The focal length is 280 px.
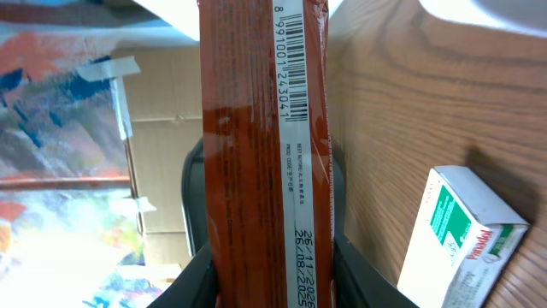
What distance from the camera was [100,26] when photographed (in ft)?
2.65

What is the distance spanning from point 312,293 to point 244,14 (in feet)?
0.25

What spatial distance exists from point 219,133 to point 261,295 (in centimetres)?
4.4

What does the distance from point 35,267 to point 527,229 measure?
1370 mm

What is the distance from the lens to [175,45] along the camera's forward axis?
2.634 ft

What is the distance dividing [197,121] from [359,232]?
23.26 inches

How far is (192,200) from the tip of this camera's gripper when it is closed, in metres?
0.39

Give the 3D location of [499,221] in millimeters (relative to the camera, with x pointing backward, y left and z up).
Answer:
(-132, -110, -33)

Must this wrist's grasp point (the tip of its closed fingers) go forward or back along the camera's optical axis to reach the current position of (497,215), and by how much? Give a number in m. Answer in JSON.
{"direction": "forward", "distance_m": 0.040}

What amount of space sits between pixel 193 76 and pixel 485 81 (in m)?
0.77

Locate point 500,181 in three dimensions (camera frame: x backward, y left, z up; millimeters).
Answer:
(-149, -125, -16)

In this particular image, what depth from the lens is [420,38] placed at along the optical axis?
22.6 centimetres

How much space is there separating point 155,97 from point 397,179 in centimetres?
75.6

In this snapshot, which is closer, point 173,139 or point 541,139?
point 541,139

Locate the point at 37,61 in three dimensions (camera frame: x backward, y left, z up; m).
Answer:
(-0.836, 0.712, 0.279)

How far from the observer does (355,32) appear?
0.41 m

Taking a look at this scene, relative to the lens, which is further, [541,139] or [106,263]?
[106,263]

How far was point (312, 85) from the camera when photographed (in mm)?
71

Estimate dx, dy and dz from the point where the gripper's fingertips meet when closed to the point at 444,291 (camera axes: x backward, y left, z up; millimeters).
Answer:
(-65, -102, -46)

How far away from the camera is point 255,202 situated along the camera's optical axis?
7.1 cm

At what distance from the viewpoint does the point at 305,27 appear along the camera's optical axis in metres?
0.07

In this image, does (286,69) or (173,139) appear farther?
(173,139)

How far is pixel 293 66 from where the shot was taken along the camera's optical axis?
0.07 metres

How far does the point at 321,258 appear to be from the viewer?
0.07 m

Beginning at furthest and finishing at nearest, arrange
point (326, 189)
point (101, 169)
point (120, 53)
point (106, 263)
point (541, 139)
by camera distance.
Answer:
point (106, 263) → point (101, 169) → point (120, 53) → point (541, 139) → point (326, 189)

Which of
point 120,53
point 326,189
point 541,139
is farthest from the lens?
point 120,53

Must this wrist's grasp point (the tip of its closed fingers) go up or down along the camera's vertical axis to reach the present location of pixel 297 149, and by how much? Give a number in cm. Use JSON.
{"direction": "up", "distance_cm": 3.6}
